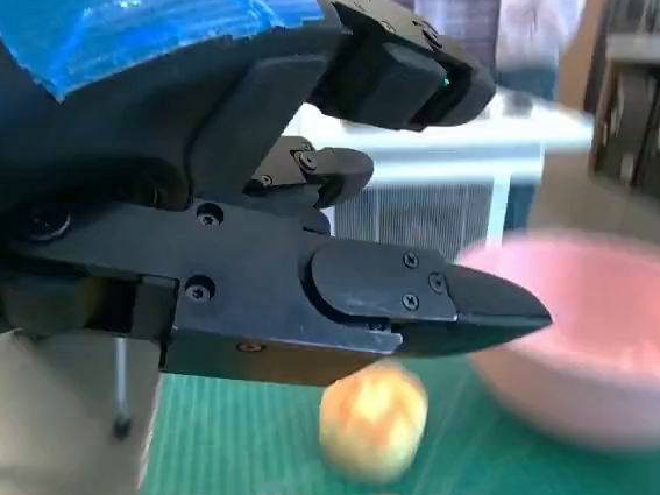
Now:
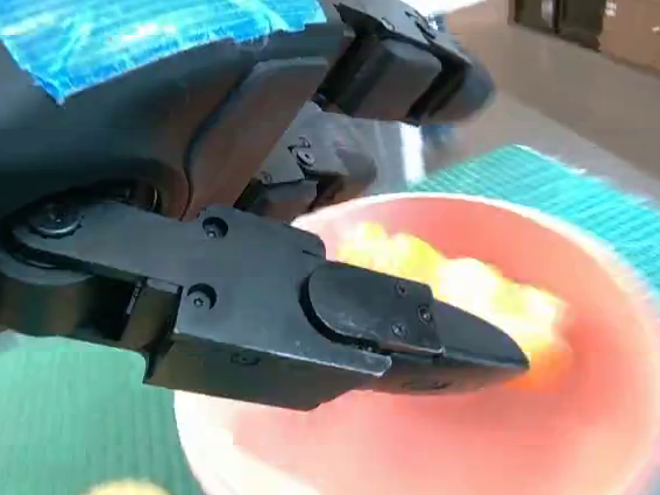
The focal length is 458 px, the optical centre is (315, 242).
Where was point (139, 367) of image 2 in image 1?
hidden
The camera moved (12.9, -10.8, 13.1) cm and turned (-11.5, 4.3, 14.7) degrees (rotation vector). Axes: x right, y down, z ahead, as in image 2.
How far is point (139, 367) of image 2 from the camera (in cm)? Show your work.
Same point in image 1: hidden, so can't triangulate
Depth ≈ 33.4 cm
